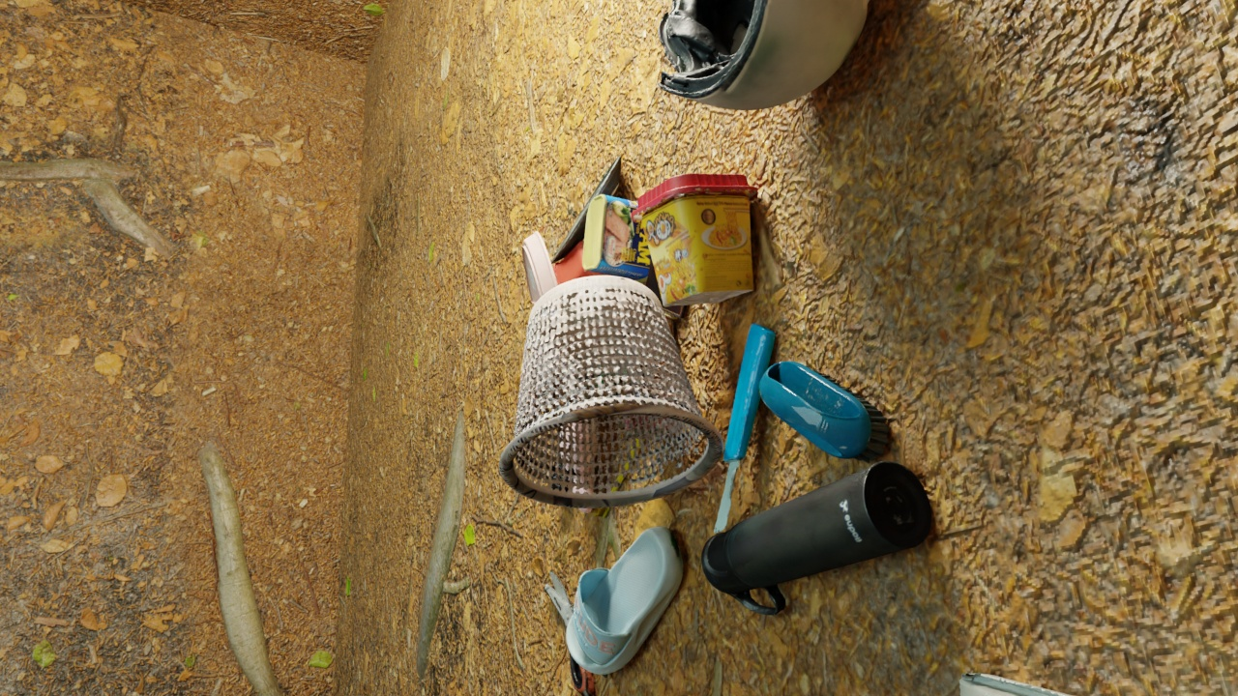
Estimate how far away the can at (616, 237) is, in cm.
114.3
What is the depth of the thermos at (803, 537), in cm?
77.2
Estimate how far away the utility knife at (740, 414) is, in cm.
89.2
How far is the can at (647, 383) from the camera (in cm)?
105.8
